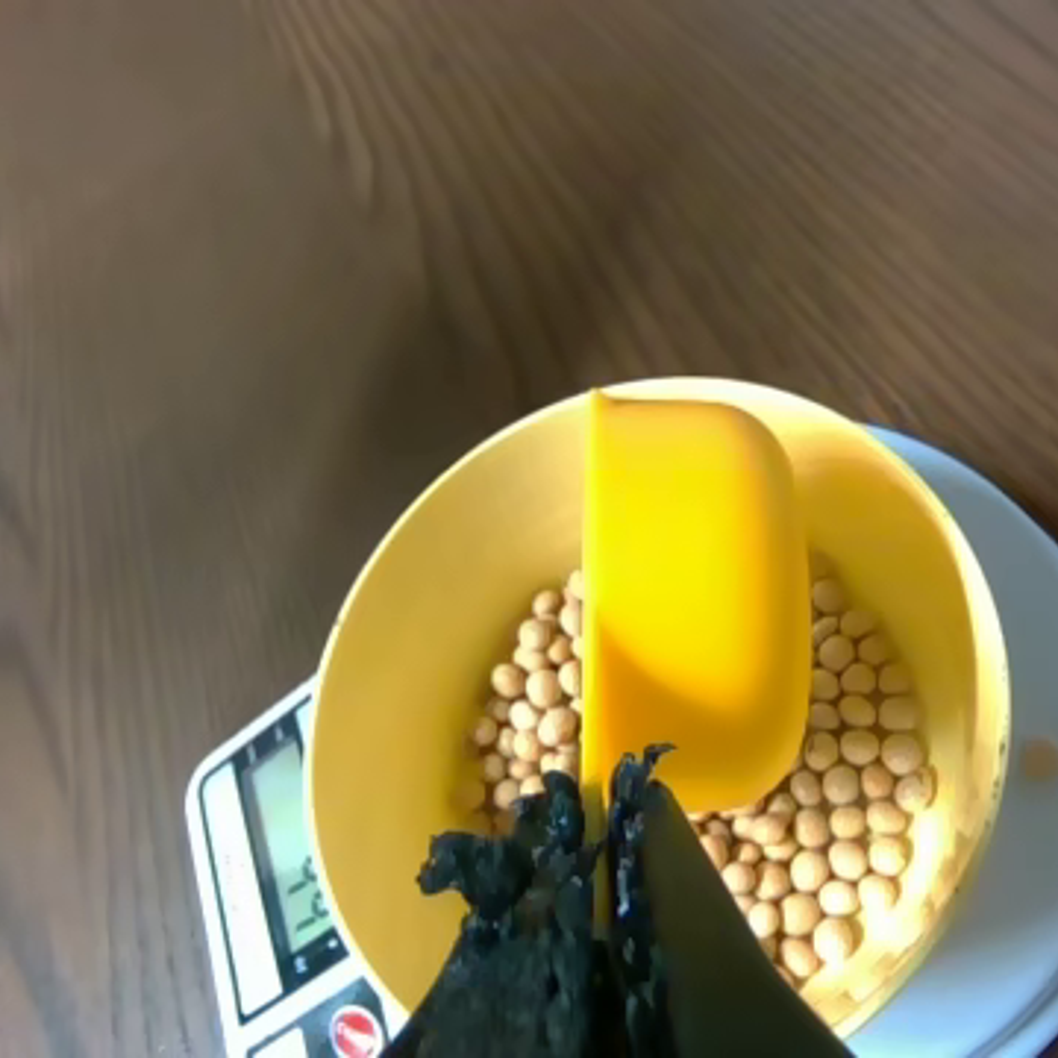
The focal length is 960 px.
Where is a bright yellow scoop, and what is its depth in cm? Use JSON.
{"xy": [692, 515], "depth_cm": 13.1}
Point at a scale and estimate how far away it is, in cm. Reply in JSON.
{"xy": [1000, 985], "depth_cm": 15.6}
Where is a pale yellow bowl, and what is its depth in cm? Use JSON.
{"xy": [477, 548], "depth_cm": 19.7}
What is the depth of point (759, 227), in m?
0.303
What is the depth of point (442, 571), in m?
0.194
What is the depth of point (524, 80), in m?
0.391
